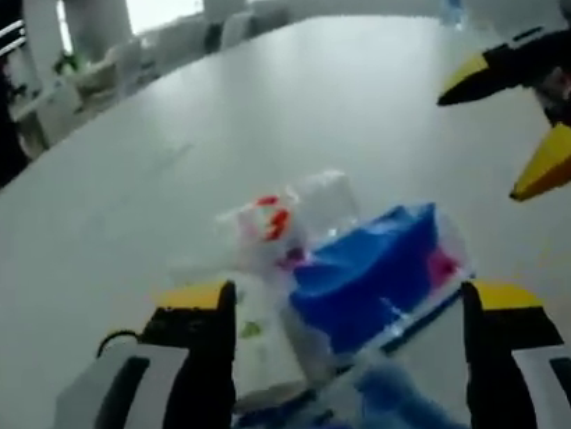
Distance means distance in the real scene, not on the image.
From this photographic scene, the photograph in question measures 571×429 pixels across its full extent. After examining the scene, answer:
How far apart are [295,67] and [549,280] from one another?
74.2 cm

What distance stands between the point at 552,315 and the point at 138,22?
4.719m

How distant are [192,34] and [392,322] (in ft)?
8.702

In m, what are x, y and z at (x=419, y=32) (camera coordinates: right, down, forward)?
(0.519, -0.722, 0.927)

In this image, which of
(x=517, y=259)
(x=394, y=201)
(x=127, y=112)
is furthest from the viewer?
(x=127, y=112)

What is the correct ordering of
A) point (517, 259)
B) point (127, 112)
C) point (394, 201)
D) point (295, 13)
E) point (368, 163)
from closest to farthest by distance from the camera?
point (517, 259)
point (394, 201)
point (368, 163)
point (127, 112)
point (295, 13)

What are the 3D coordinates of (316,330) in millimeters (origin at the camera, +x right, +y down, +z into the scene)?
(18, 81, 193)

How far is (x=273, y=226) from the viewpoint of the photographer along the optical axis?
233 millimetres

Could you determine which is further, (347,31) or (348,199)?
(347,31)

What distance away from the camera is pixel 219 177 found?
1.278 feet

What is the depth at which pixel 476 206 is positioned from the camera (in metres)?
0.255

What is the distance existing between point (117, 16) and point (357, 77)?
4769 mm

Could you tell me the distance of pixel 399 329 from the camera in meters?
0.189

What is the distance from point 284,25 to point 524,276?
2704 millimetres

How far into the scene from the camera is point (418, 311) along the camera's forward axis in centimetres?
19.5

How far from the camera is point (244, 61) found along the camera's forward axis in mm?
887

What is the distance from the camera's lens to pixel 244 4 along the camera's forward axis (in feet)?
7.595

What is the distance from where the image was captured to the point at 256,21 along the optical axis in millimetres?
2229

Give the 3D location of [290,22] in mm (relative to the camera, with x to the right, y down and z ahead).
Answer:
(-25, -1672, 2228)

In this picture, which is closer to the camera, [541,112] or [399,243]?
[399,243]

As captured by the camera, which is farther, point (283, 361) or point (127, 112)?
point (127, 112)

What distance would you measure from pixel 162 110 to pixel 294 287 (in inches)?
24.66

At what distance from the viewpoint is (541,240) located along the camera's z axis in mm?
201
